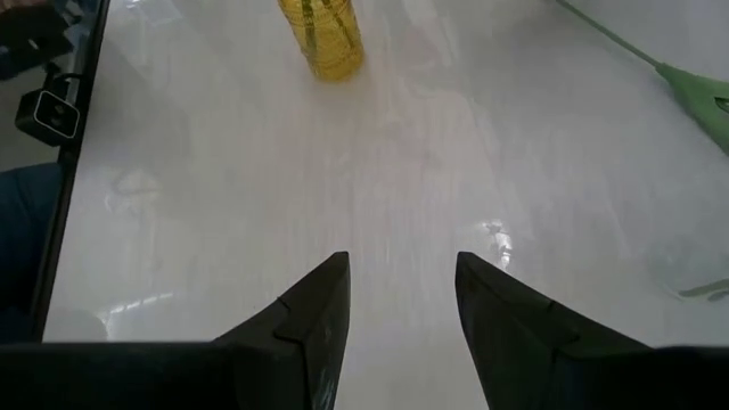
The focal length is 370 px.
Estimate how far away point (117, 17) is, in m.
0.50
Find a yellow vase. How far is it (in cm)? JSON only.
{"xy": [322, 21], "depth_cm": 33.2}
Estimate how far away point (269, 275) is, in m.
0.31
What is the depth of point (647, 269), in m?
0.25
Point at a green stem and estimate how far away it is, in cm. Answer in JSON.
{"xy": [611, 34], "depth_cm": 33.7}
